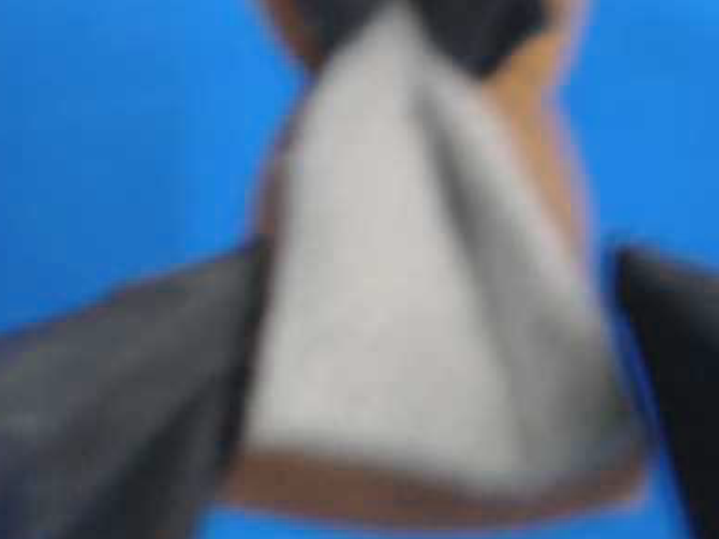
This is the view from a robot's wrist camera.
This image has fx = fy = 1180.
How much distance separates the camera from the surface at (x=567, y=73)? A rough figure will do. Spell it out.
Twenty-nine centimetres.
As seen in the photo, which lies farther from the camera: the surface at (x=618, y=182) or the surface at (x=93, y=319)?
The surface at (x=618, y=182).
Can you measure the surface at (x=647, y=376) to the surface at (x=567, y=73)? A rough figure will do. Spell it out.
Fifteen centimetres.
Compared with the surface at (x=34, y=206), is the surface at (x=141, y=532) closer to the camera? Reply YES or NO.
YES.
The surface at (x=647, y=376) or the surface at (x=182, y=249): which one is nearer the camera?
The surface at (x=647, y=376).
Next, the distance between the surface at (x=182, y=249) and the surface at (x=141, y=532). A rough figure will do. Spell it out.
Seventeen centimetres.
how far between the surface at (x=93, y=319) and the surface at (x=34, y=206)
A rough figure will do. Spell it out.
Eighteen centimetres.
